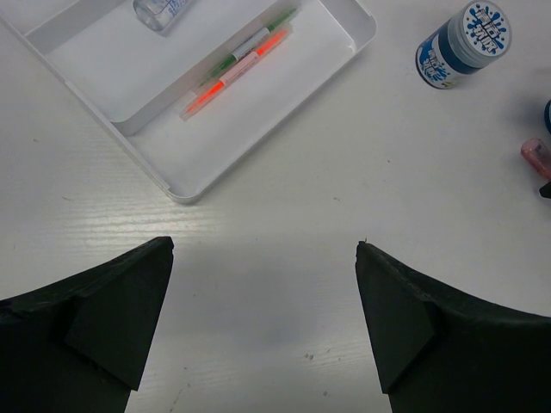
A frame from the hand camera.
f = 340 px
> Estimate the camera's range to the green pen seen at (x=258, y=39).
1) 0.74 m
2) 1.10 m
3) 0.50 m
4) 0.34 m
4
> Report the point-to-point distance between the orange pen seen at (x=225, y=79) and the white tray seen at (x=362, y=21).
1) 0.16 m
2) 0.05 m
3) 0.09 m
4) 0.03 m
1
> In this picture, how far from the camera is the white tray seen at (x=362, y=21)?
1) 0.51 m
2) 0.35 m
2
